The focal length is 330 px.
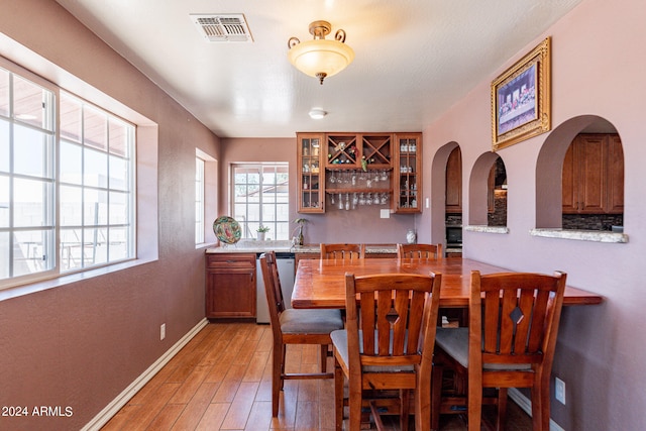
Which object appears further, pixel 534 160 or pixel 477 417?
pixel 534 160

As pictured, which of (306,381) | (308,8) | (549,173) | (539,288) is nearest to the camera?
(539,288)

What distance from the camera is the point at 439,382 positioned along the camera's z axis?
1.87m

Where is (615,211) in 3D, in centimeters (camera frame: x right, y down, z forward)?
(347, -5, 391)

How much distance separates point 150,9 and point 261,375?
2552mm

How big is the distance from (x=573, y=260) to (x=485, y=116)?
4.62 feet

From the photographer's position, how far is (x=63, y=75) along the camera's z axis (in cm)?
175

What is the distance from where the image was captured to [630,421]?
55.9 inches

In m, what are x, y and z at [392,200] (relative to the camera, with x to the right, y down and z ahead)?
(0.95, -0.21, 4.54)

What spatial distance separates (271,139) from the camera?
4.61 metres

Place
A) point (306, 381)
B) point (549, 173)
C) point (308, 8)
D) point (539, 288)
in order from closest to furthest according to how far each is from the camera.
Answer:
point (539, 288), point (308, 8), point (549, 173), point (306, 381)

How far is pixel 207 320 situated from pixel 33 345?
8.22 ft

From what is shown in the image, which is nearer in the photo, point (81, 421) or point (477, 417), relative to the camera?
point (477, 417)

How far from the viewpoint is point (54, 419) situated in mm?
1638

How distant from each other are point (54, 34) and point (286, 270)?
2.90 metres

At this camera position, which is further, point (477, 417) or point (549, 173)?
point (549, 173)

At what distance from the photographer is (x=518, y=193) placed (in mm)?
2248

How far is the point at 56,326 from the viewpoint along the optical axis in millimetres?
1654

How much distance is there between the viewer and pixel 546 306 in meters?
1.44

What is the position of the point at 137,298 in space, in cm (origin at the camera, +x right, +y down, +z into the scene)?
(-135, 60, 240)

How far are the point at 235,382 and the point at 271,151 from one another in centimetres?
301

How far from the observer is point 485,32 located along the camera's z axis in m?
1.96

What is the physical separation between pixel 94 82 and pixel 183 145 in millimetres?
1371
